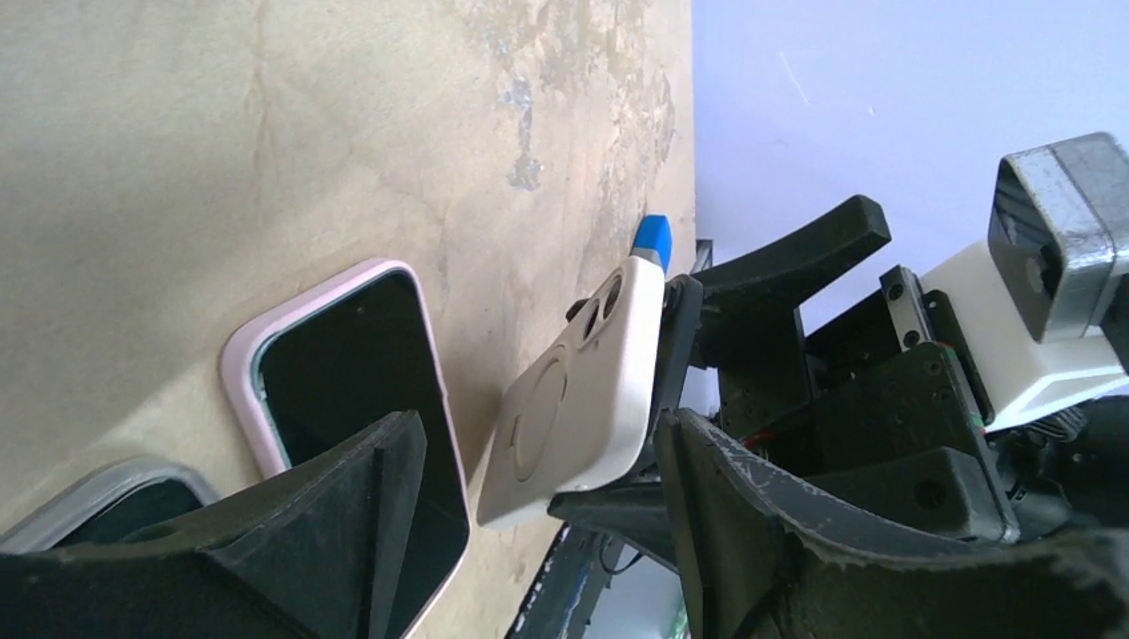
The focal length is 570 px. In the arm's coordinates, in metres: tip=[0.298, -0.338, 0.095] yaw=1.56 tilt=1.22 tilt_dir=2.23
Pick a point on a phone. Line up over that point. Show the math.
Phone: at (330, 360)
Going straight down, the gripper lands at: (325, 381)
Error right in the picture: about 0.002 m
Error up in the picture: about 0.007 m
Picture right, in the arm's axes = (cos(yaw), sin(yaw)) = (cos(1.56), sin(1.56)) = (0.011, 1.000)
Picture up, in the arm's axes = (-sin(yaw), cos(yaw)) = (-1.000, 0.011)
Move = error right * picture right + error up * picture up = 0.002 * (0.011, 1.000) + 0.007 * (-1.000, 0.011) = (-0.007, 0.002) m
Goal = tip + move = (0.298, -0.338) + (-0.007, 0.002) = (0.291, -0.336) m
Distance to move = sqrt((-0.007)^2 + 0.002^2) = 0.007 m
Already lined up (within 0.02 m)? 0.007 < 0.02, so yes
